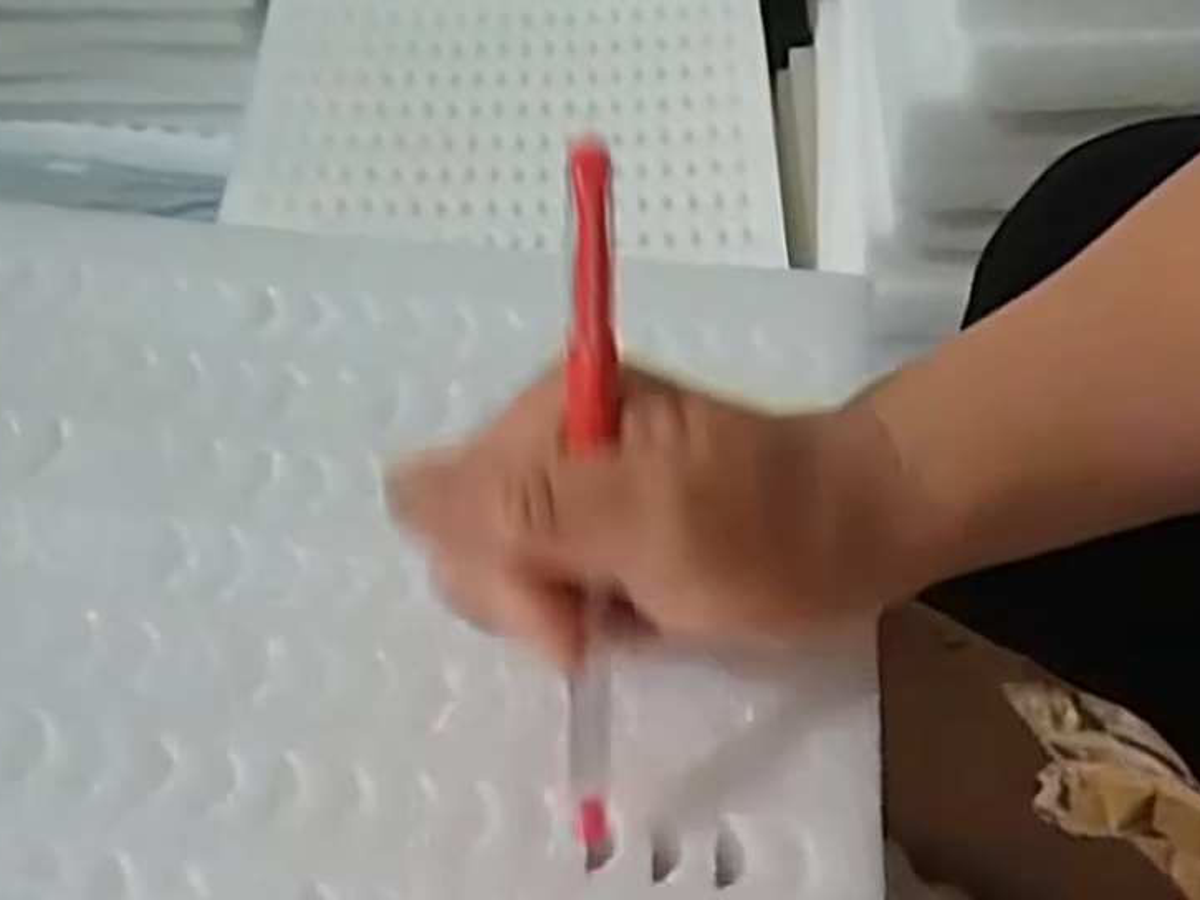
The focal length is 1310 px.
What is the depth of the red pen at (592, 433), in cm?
28.5
